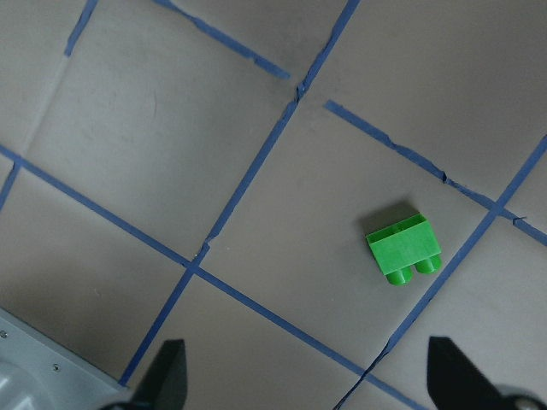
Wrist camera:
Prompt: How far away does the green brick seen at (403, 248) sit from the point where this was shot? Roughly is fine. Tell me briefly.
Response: 40 centimeters or so.

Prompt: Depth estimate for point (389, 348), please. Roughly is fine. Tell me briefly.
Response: Around 45 centimeters.

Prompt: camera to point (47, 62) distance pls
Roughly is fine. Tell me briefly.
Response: About 43 centimeters.

